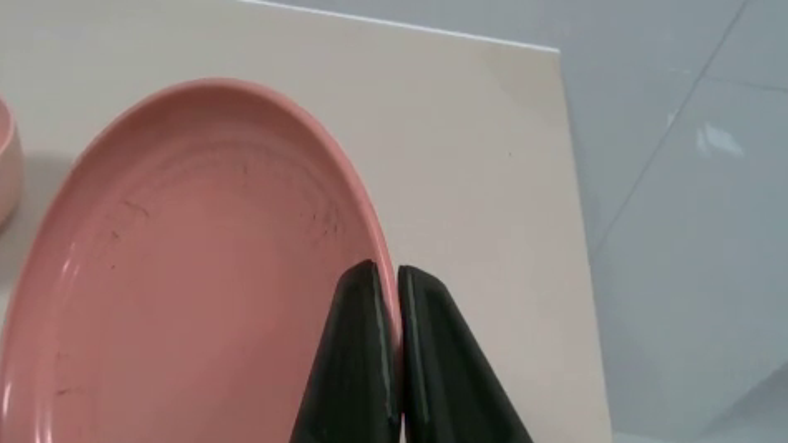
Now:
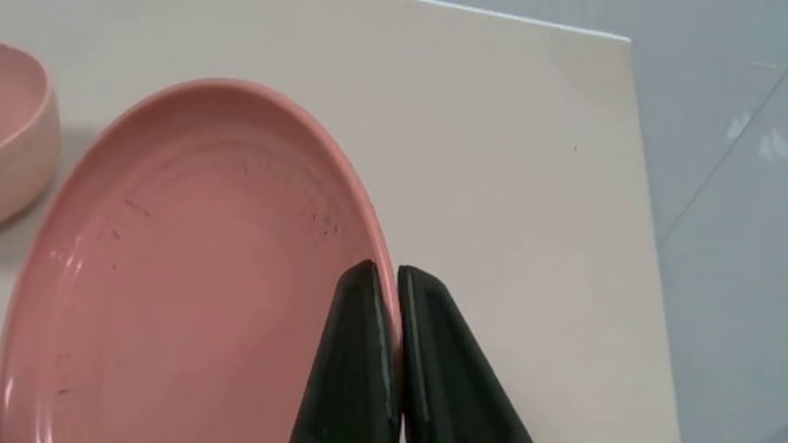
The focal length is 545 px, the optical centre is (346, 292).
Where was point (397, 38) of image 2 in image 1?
[344, 56]
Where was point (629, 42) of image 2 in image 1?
[558, 52]
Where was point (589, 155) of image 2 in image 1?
[526, 160]
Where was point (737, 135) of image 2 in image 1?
[664, 135]
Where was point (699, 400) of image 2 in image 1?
[652, 385]
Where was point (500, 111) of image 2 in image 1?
[443, 122]
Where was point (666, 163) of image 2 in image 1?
[603, 163]
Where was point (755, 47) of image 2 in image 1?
[672, 55]
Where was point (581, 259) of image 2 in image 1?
[520, 257]
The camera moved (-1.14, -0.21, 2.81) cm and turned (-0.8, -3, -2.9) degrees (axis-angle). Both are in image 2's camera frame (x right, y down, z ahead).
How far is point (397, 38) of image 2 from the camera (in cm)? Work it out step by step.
Match in image 1: (344, 56)
Lens distortion: small
Corrected for the turn = (344, 56) rotated by (0.8, 3, 2.9) degrees = (385, 47)
Parallax in x = 385 − 397 = -12 px
Pixels from centre = 385 − 346 = 39 px
Depth = (focal length × move right − pixels from centre × move ahead) ÷ parallax = (545 × (-1.14) − 39 × 2.81) ÷ (-12) = (-621.3 − 109.59) ÷ (-12) = -730.89 ÷ (-12) = 60.9 cm
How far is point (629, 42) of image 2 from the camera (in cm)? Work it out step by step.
Match in image 1: (558, 52)
Lens distortion: small
Corrected for the turn = (558, 52) rotated by (0.8, 3, 2.9) degrees = (606, 49)
Parallax in x = 606 − 629 = -23 px
Pixels from centre = 606 − 346 = 260 px
Depth = (focal length × move right − pixels from centre × move ahead) ÷ parallax = (545 × (-1.14) − 260 × 2.81) ÷ (-23) = (-621.3 − 730.6) ÷ (-23) = -1351.9 ÷ (-23) = 58.8 cm
